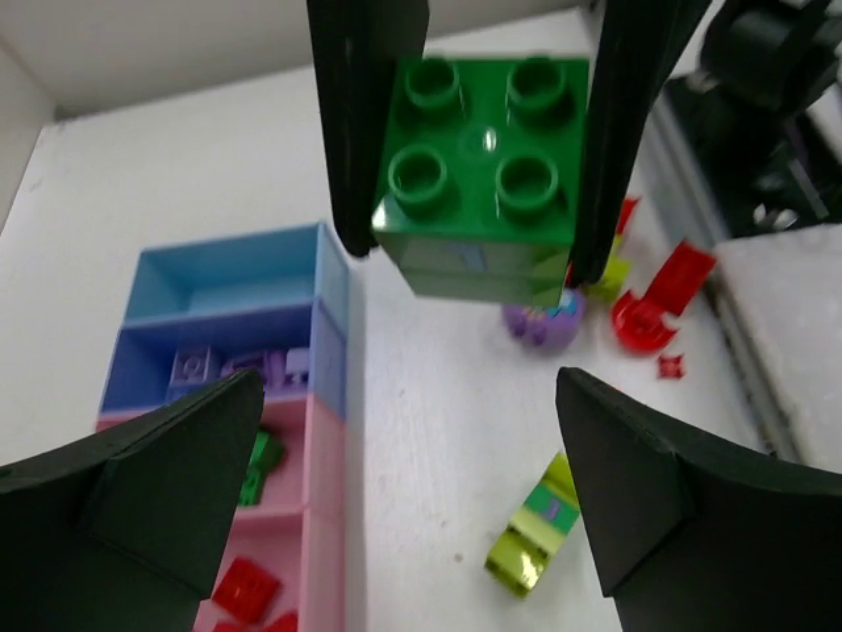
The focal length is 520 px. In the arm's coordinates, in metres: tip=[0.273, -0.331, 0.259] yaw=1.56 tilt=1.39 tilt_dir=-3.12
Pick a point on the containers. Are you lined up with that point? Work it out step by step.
Containers: pixel (332, 329)
Spot straight below the gripper: (486, 511)
Error right in the image ≈ -0.108 m
Error up in the image ≈ 0.133 m
Image right, in the arm's axes = (cos(yaw), sin(yaw)) = (cos(1.56), sin(1.56)) = (0.011, 1.000)
Image up, in the arm's axes = (-sin(yaw), cos(yaw)) = (-1.000, 0.011)
Move = error right * image right + error up * image up = -0.108 * (0.011, 1.000) + 0.133 * (-1.000, 0.011) = (-0.134, -0.107) m
Goal = tip + move = (0.273, -0.331) + (-0.134, -0.107) = (0.139, -0.438) m
Distance to move = sqrt((-0.134)^2 + (-0.107)^2) = 0.171 m
Lined up (within 0.02 m)? 0.171 >= 0.02, so no
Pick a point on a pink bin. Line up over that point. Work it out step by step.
Pink bin: pixel (324, 453)
Spot straight below the gripper: (486, 511)
Error right in the image ≈ -0.105 m
Error up in the image ≈ 0.034 m
Image right, in the arm's axes = (cos(yaw), sin(yaw)) = (cos(1.56), sin(1.56)) = (0.011, 1.000)
Image up, in the arm's axes = (-sin(yaw), cos(yaw)) = (-1.000, 0.011)
Move = error right * image right + error up * image up = -0.105 * (0.011, 1.000) + 0.034 * (-1.000, 0.011) = (-0.035, -0.105) m
Goal = tip + move = (0.273, -0.331) + (-0.035, -0.105) = (0.238, -0.436) m
Distance to move = sqrt((-0.035)^2 + (-0.105)^2) = 0.111 m
Lined up to begin with (within 0.02 m)? 0.111 >= 0.02, so no
